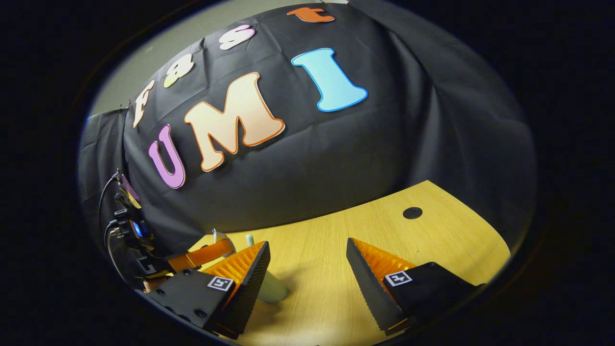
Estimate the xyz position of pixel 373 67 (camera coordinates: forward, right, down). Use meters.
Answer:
(0.337, 0.208, -0.394)

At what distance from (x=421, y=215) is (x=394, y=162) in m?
0.204

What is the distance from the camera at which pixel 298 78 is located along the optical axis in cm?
40.3

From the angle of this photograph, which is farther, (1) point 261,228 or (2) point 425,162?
(1) point 261,228

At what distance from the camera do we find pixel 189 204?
569 mm

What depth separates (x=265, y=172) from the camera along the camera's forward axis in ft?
1.606

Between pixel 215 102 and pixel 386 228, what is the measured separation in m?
0.704

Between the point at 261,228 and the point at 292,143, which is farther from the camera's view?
the point at 261,228

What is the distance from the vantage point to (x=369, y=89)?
1.202ft

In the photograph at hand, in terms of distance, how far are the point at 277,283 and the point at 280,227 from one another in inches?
11.94

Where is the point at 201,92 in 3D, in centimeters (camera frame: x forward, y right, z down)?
(42.3, -42.9, -39.6)

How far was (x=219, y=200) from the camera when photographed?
0.545m

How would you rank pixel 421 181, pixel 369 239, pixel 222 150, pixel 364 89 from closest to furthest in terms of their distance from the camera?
pixel 369 239
pixel 364 89
pixel 421 181
pixel 222 150

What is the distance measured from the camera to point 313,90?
40.6 cm

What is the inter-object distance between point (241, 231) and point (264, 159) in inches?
14.61

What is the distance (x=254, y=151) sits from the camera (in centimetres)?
47.7

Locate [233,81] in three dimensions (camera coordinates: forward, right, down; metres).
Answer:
(0.415, -0.268, -0.398)

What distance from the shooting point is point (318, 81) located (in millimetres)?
390

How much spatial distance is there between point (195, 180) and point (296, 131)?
0.477m

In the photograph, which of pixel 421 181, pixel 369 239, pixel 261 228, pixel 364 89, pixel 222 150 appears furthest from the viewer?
pixel 261 228

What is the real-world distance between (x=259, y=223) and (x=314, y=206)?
23.4 centimetres

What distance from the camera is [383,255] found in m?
0.101
